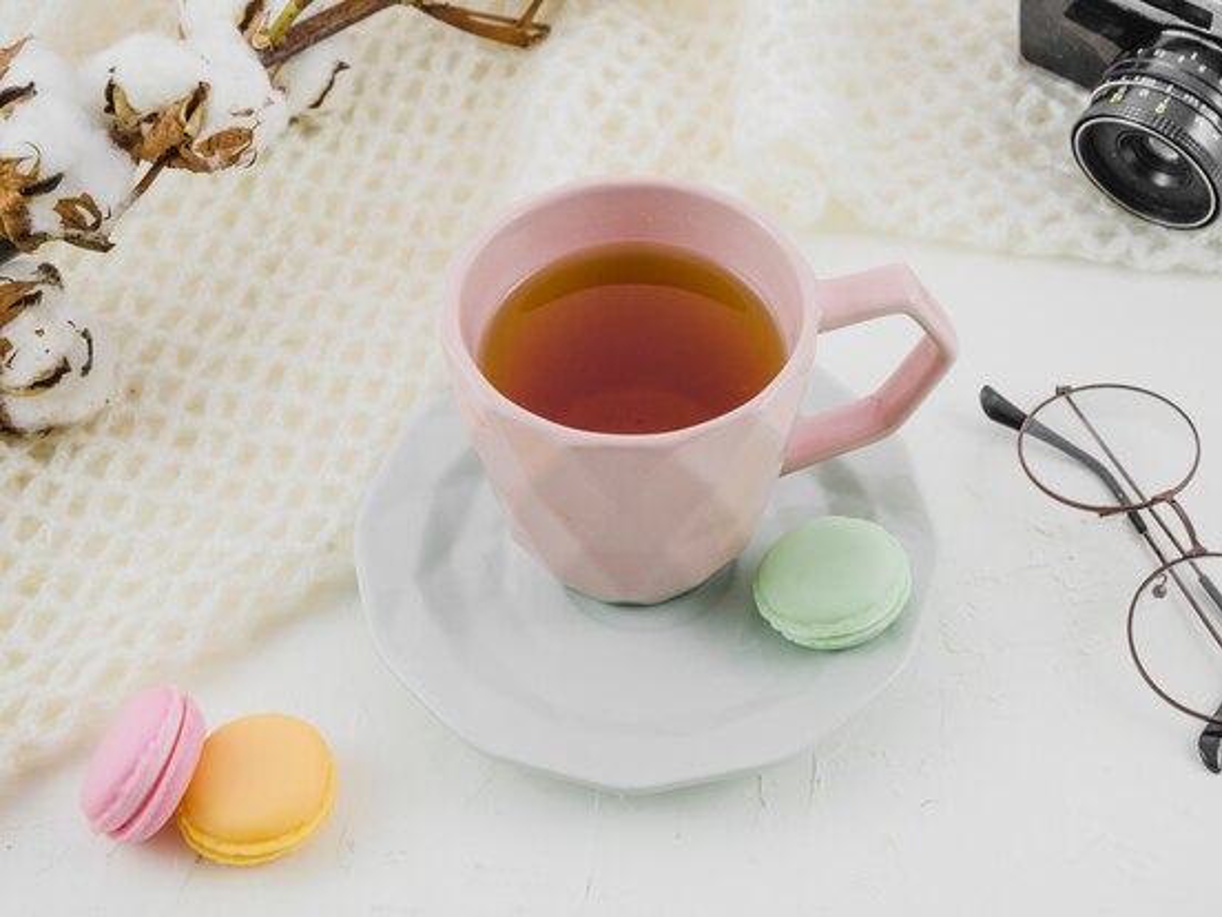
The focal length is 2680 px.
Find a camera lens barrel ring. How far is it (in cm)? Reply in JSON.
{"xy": [1169, 131], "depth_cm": 78.6}
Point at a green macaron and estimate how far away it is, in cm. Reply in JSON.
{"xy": [833, 583], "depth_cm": 69.6}
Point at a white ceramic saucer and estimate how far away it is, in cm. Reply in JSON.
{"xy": [605, 652], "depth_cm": 70.6}
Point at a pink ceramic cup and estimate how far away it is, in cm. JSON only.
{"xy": [696, 468], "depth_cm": 65.9}
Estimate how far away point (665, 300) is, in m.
0.711
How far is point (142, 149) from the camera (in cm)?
72.9
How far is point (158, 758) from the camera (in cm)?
68.1
